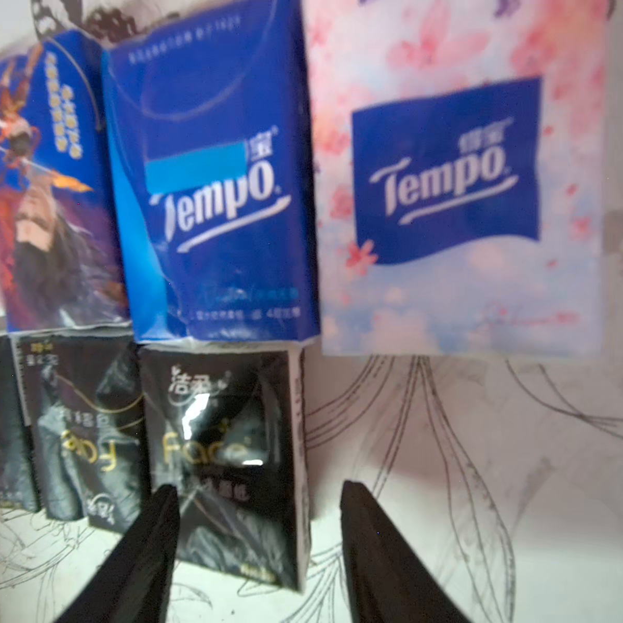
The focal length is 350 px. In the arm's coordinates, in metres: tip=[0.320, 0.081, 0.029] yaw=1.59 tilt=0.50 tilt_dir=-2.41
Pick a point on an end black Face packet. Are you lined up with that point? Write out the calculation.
End black Face packet: at (229, 430)
Spot straight below the gripper: (262, 504)
Gap right in the picture ≈ -0.009 m
Gap up in the picture ≈ 0.018 m
Picture right, in the arm's axes = (cos(yaw), sin(yaw)) = (cos(1.59), sin(1.59)) = (-0.019, 1.000)
Picture up, in the arm's axes = (-sin(yaw), cos(yaw)) = (-1.000, -0.019)
Move = gap right * picture right + gap up * picture up = -0.009 * (-0.019, 1.000) + 0.018 * (-1.000, -0.019) = (-0.018, -0.009) m
Target = tip + move = (0.320, 0.081) + (-0.018, -0.009) = (0.302, 0.072) m
Length of the move = sqrt((-0.018)^2 + (-0.009)^2) = 0.02012 m
Lined up (within 0.02 m)? 0.02012 >= 0.02, so no
